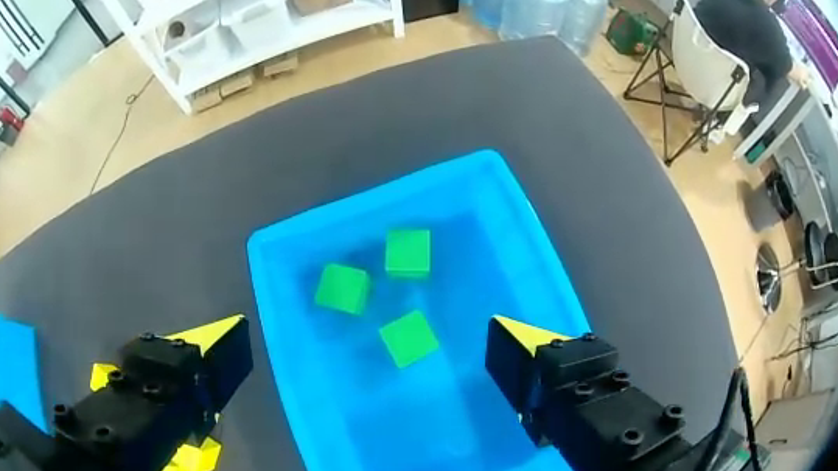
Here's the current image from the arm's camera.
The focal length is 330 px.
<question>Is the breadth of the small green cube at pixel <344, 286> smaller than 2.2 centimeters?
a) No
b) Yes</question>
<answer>a) No</answer>
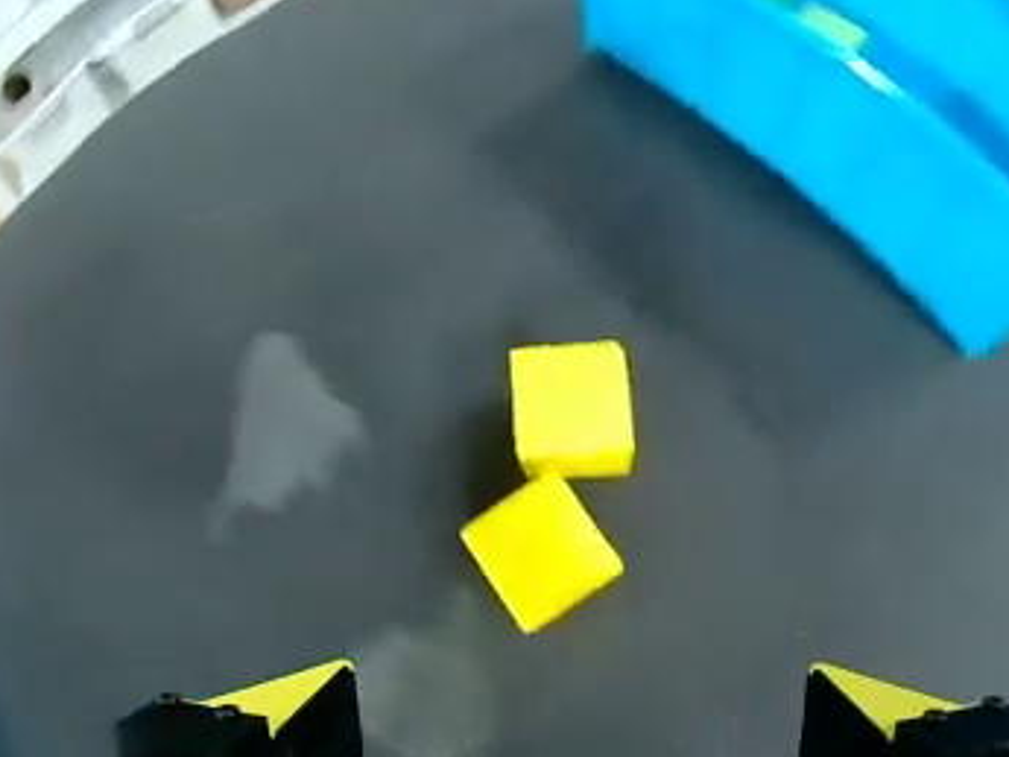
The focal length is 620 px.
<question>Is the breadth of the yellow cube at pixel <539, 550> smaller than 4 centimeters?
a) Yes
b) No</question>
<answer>a) Yes</answer>
